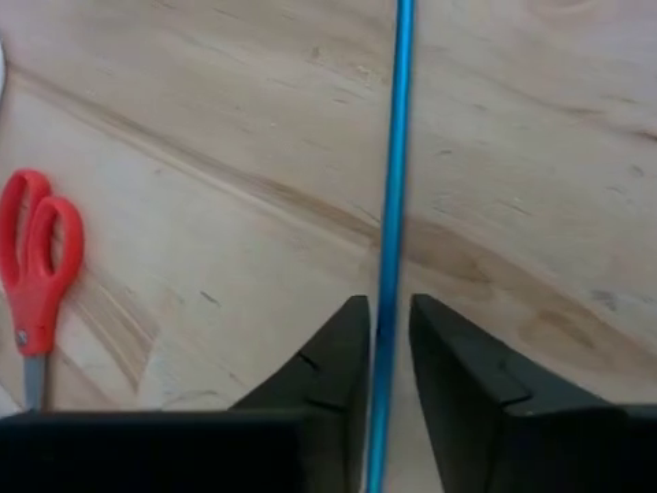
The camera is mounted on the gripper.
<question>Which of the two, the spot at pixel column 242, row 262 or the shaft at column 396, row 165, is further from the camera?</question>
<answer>the spot at pixel column 242, row 262</answer>
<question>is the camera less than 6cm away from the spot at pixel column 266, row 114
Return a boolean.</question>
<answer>false</answer>
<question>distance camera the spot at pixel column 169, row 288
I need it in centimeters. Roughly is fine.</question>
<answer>16cm</answer>
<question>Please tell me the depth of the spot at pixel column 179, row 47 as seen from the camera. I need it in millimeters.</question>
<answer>154mm</answer>
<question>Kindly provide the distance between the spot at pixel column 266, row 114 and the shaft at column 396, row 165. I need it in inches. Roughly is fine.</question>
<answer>2in</answer>
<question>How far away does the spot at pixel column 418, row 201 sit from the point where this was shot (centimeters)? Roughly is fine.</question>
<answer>11cm</answer>
